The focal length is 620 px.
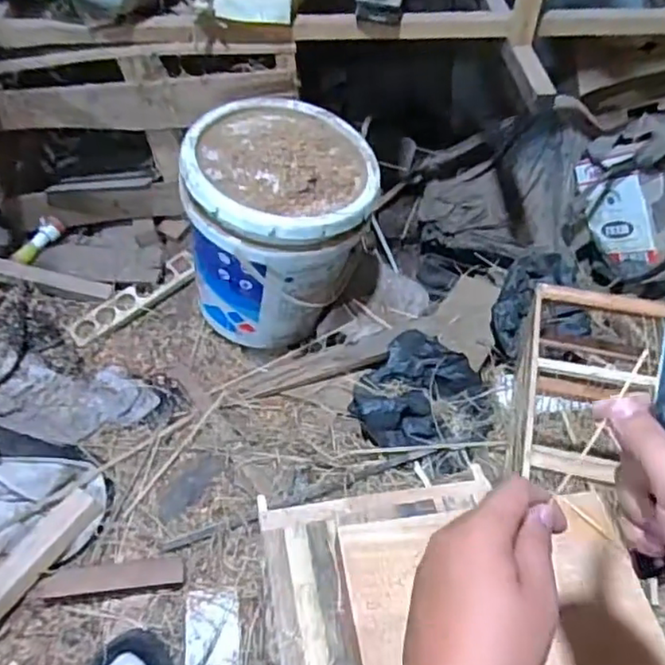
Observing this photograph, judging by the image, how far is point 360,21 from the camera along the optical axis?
1.00 meters

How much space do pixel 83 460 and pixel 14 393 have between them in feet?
0.61

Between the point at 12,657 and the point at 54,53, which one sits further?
the point at 54,53

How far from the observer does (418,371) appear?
1.06 m

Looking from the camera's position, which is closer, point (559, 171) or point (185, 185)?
point (185, 185)

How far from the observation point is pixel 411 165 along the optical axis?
58.91 inches

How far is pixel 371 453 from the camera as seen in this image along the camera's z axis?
0.98 metres

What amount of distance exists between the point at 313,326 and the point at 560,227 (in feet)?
1.78

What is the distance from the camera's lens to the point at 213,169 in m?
0.92

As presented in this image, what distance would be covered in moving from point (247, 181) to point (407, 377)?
0.41 m

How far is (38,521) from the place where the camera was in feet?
2.88

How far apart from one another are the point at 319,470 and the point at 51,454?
394 millimetres

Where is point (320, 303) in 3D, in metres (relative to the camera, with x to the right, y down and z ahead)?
(-0.020, -0.051, 1.092)

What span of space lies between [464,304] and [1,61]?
35.12 inches

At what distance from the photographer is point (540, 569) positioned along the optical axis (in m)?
0.34

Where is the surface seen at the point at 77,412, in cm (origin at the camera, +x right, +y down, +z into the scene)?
(-39.9, 12.5, 97.6)

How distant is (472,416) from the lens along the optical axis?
41.13 inches

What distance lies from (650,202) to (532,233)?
0.22m

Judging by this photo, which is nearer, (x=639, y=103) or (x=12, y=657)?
(x=12, y=657)

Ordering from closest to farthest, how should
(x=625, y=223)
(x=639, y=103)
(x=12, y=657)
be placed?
(x=12, y=657), (x=625, y=223), (x=639, y=103)

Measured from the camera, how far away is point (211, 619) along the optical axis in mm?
827

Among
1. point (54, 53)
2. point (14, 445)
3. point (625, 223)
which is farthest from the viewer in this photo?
point (625, 223)

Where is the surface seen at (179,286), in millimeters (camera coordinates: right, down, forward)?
(-298, -89, 1215)
